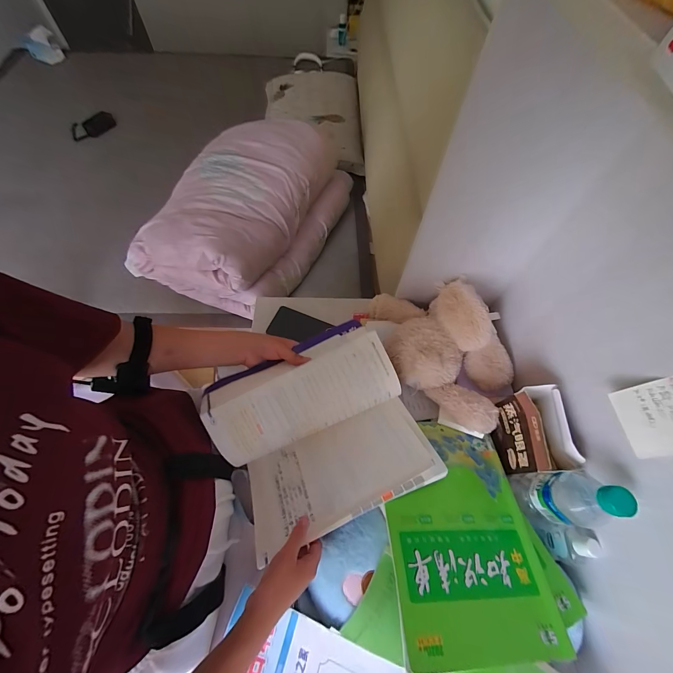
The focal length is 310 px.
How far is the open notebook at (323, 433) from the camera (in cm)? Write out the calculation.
Edges: (257, 564), (446, 468)
Actual size ≈ 34.1 cm
Size in the image = √((446 - 257)² + (564 - 468)²) = 212 px
Depth = focal length × actual size / size in the image = 310 × 34.1 / 212 = 49.9 cm
